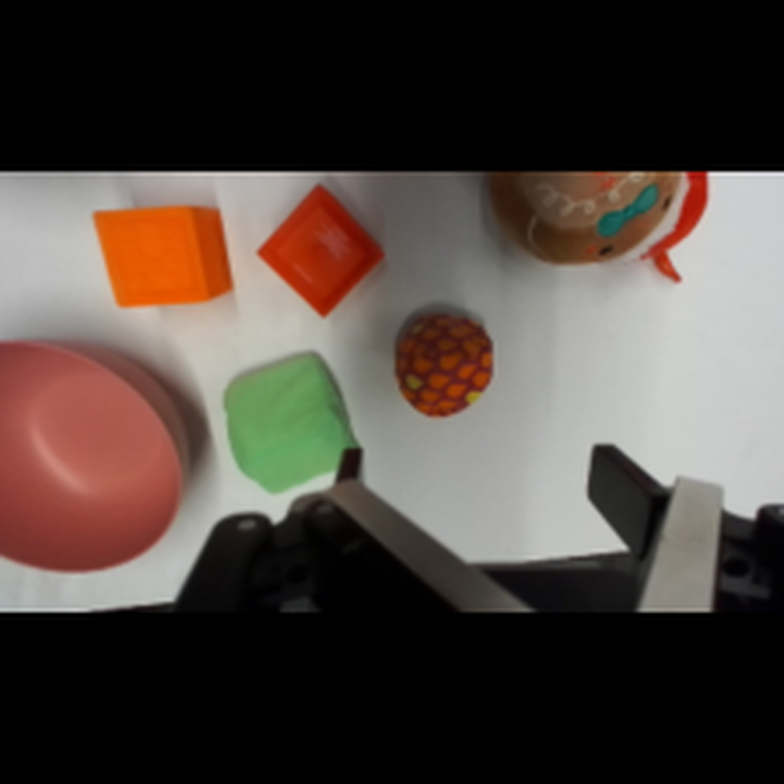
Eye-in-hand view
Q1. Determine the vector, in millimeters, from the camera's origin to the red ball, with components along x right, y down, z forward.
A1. (31, -22, 267)

